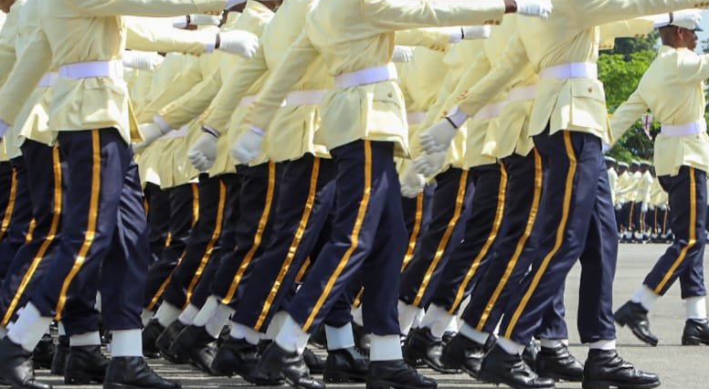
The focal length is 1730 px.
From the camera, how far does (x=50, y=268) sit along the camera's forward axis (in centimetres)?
730

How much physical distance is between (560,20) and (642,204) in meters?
33.2

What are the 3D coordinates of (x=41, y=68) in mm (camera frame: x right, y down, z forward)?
(-1427, -573, 7840)

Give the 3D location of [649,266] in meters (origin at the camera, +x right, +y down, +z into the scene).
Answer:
(3.93, 0.96, 23.15)

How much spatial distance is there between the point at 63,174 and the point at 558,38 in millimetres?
2371

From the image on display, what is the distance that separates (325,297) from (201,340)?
5.30 ft

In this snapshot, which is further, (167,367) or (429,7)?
(167,367)

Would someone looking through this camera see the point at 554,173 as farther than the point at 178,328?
No

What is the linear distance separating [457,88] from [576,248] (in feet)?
5.15

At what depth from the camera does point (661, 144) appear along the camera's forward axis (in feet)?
36.9

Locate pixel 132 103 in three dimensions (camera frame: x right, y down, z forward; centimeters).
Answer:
(-145, -59, 1125)

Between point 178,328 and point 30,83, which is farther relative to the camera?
point 178,328

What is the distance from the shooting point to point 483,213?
9.25 m

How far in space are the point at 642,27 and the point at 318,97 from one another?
2.14m

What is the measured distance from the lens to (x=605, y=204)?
8.24m

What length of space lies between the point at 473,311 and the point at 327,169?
0.99 m

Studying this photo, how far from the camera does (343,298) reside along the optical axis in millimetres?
8345

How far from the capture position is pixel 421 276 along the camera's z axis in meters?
9.58

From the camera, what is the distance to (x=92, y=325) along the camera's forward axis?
797 centimetres

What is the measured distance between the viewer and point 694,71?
426 inches

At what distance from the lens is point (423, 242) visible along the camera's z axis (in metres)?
9.73
